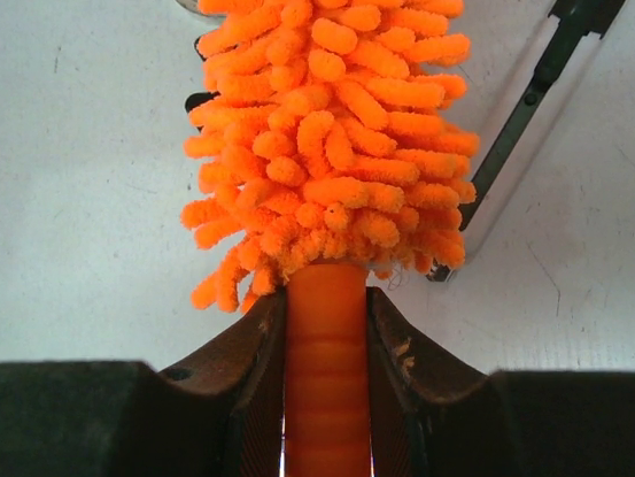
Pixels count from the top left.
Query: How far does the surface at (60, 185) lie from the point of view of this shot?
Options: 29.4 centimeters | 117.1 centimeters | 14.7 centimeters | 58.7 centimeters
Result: 29.4 centimeters
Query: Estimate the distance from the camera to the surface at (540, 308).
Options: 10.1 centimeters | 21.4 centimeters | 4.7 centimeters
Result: 21.4 centimeters
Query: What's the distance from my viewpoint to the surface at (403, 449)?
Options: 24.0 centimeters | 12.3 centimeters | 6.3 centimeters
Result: 6.3 centimeters
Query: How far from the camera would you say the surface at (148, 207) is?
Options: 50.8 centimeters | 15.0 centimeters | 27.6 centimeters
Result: 27.6 centimeters
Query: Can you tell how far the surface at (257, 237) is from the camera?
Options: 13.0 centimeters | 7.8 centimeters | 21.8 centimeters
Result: 13.0 centimeters
